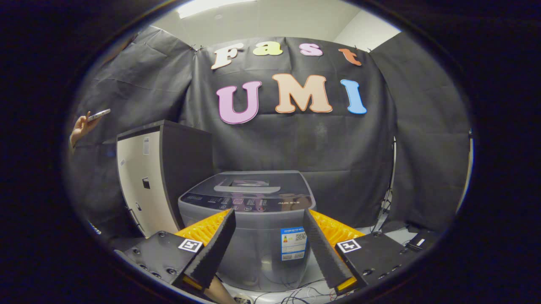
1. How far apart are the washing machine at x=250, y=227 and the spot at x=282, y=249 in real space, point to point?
5.3 inches.
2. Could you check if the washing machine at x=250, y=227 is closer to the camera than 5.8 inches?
Nope.
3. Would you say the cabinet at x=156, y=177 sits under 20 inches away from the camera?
Yep.
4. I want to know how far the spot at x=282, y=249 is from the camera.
12.0 inches.
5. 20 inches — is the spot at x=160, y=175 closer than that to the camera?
Yep.
